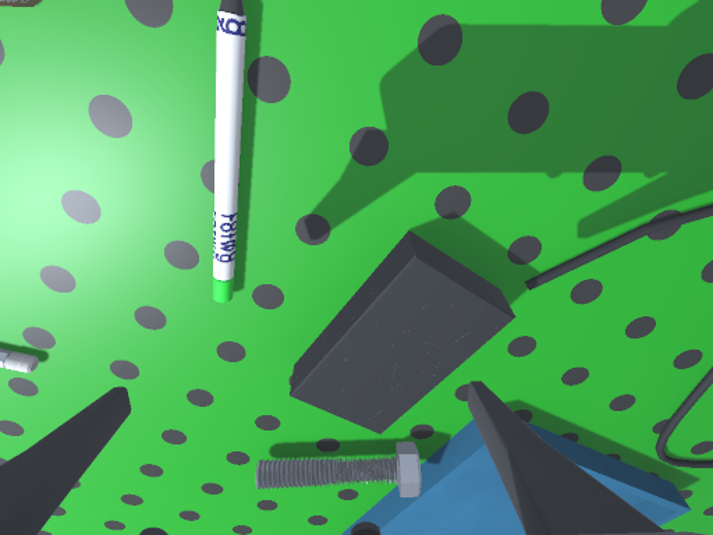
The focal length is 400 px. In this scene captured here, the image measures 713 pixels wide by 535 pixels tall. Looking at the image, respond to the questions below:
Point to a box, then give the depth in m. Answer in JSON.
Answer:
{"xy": [398, 336], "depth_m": 0.167}

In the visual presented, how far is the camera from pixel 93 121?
139 mm

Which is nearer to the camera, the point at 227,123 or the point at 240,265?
the point at 227,123

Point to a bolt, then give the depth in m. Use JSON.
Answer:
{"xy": [344, 471], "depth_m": 0.229}

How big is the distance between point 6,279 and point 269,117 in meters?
0.137

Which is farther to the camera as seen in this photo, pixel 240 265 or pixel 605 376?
pixel 605 376

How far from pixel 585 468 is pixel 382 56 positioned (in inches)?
9.52

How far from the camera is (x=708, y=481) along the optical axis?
0.271 meters

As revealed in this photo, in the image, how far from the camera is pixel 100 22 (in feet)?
0.404

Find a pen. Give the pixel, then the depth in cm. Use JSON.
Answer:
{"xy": [227, 142], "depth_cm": 13.5}

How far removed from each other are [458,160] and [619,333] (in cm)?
12.6

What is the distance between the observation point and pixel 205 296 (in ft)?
0.589

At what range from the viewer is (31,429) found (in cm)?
22.7

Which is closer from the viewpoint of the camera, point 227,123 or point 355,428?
point 227,123

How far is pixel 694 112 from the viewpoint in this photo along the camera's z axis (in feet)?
0.463

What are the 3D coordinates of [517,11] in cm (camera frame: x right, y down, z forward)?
(5.0, -7.9, 12.4)

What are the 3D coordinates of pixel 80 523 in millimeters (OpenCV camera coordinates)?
(-195, 181, 283)

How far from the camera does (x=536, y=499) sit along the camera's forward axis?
0.081m

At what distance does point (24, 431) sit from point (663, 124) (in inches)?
13.46

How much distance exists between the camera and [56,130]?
0.459 feet
